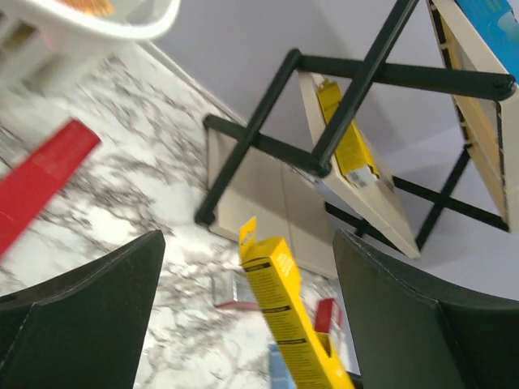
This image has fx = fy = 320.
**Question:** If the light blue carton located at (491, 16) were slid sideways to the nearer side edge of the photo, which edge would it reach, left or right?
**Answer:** right

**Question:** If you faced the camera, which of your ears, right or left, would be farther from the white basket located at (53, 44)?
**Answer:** left

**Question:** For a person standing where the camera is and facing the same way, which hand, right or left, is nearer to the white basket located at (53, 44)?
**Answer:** left

